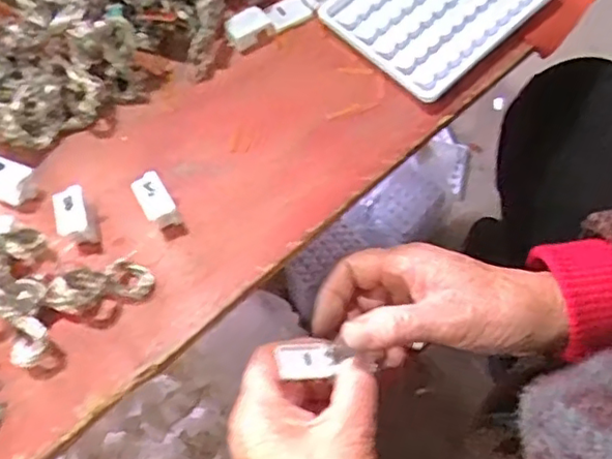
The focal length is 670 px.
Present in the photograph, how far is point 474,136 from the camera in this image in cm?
96.5

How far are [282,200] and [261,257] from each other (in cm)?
3.7

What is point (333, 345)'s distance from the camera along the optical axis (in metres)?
0.37

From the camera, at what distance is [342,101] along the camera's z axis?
15.46 inches

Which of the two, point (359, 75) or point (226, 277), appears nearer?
point (226, 277)

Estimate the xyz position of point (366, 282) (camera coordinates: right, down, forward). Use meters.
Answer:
(0.035, 0.031, 0.388)

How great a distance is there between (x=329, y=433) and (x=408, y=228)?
0.55 m

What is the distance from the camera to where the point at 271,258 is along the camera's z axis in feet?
1.17

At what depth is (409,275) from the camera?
373 millimetres

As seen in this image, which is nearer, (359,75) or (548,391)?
(548,391)

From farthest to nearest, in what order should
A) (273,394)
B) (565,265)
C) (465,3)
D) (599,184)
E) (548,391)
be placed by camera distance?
1. (599,184)
2. (465,3)
3. (565,265)
4. (273,394)
5. (548,391)

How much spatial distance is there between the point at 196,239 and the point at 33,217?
0.09m

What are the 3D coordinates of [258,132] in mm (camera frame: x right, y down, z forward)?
(-28, -57, 389)

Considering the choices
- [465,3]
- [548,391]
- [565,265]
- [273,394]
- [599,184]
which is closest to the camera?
[548,391]

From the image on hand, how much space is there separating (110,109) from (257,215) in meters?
0.11

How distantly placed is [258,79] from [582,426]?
0.895 ft

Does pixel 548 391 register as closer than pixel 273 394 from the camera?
Yes

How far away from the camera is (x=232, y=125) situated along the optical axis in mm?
390

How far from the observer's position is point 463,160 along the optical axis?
98.9 cm

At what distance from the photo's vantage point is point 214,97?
15.77 inches

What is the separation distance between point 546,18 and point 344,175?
0.17 metres

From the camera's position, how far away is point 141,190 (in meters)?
0.35

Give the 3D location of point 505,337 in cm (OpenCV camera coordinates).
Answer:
(10.6, 5.7, 35.0)
